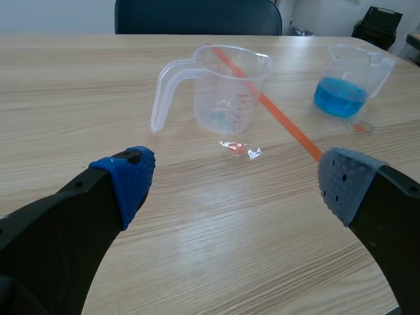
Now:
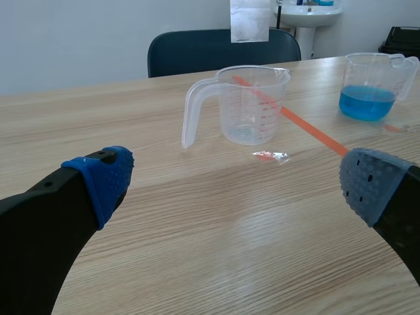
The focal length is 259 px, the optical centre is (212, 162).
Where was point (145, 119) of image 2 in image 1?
[109, 88]
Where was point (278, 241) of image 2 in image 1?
[243, 247]
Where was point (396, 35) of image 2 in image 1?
[372, 16]
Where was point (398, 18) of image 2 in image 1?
out of view
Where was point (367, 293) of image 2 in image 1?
[319, 304]
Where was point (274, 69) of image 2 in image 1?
[257, 55]
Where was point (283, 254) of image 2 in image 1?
[247, 261]
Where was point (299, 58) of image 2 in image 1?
[280, 33]
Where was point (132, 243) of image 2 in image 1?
hidden
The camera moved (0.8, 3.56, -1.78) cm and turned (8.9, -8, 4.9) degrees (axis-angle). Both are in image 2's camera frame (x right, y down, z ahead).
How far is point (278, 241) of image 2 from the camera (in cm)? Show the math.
Match in image 1: (243, 247)
Lens distortion: small
Corrected for the turn = (243, 247) rotated by (-8.9, 8, -4.9) degrees = (294, 293)
Shift in y = 293 − 241 = 52 px
Pixels from centre = 293 − 162 = 131 px
Depth = (focal length × move down − pixels from centre × move ahead) ÷ shift = (259 × 3.56 − 131 × (-1.78)) ÷ 52 = (922.04 − (-233.18)) ÷ 52 = 1155.22 ÷ 52 = 22.2 cm
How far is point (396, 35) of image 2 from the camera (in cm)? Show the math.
Match in image 1: (372, 16)
Lens distortion: small
Corrected for the turn = (372, 16) rotated by (-8.9, 8, -4.9) degrees = (399, 40)
Shift in y = 40 − 35 = 5 px, too small to triangulate
Depth by eye ≈ 207.3 cm
